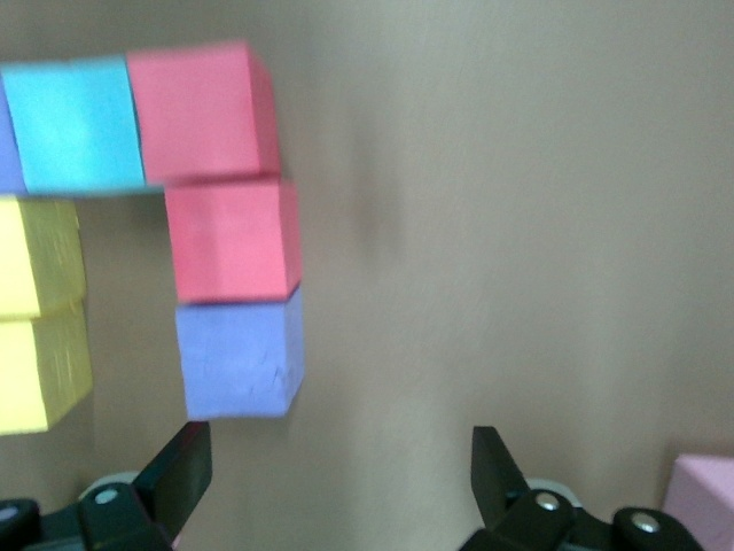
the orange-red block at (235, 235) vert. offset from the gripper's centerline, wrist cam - up: 0.079 m
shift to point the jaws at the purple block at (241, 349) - left: 0.059 m / up: 0.019 m
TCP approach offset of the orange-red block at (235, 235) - 0.071 m
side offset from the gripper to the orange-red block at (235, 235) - left: 0.059 m
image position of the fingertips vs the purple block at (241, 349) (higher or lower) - lower
